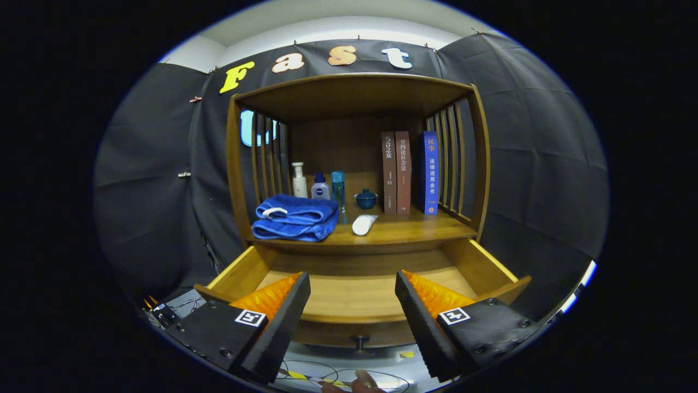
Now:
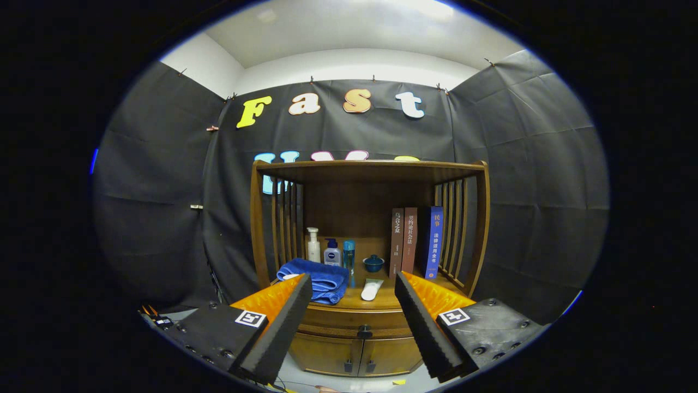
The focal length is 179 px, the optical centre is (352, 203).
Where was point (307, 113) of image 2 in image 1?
[291, 69]
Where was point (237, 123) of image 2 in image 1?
[220, 89]
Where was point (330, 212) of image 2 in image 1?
[317, 149]
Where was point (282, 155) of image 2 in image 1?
hidden
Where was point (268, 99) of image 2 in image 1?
[251, 64]
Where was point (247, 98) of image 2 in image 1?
[230, 67]
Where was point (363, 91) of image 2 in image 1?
[348, 47]
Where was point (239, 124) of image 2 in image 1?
[222, 90]
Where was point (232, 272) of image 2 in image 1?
[226, 238]
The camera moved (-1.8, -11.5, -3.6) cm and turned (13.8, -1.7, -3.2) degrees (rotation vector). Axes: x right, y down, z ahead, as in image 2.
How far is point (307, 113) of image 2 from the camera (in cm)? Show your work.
In image 1: (291, 69)
Lens distortion: too large to triangulate
Depth by eye: about 110.2 cm
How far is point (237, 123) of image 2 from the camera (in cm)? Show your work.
In image 1: (220, 89)
Lens distortion: too large to triangulate
Depth by eye: about 112.5 cm
